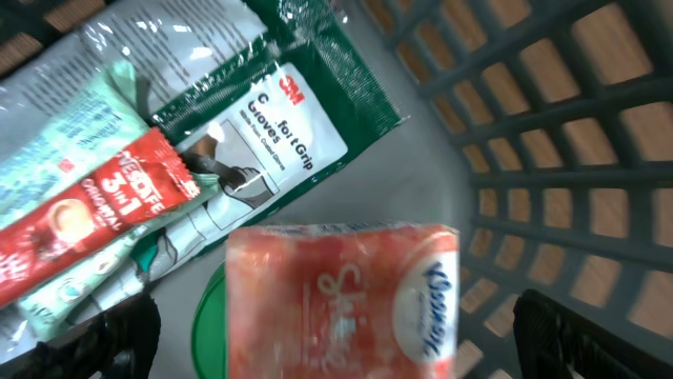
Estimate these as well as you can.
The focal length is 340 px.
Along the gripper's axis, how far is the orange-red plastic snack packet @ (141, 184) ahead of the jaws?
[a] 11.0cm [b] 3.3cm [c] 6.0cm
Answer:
[c] 6.0cm
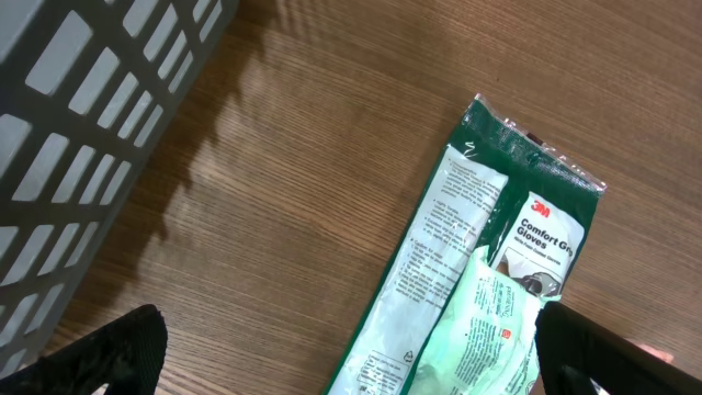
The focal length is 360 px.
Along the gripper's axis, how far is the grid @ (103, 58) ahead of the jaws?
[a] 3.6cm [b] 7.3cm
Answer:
[b] 7.3cm
